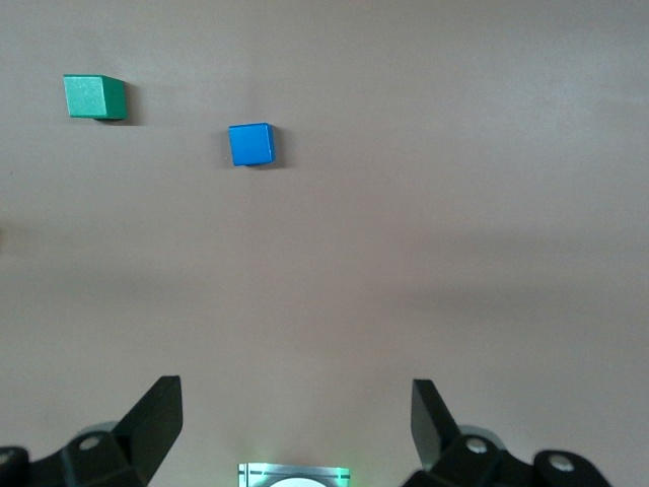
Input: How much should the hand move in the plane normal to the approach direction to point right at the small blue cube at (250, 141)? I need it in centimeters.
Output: Aligning the claw with the small blue cube at (250, 141) in the end effector's frame takes 8.2 centimeters to the left and 15.1 centimeters up.
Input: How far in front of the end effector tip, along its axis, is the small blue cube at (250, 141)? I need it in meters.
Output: Close to 0.351 meters.
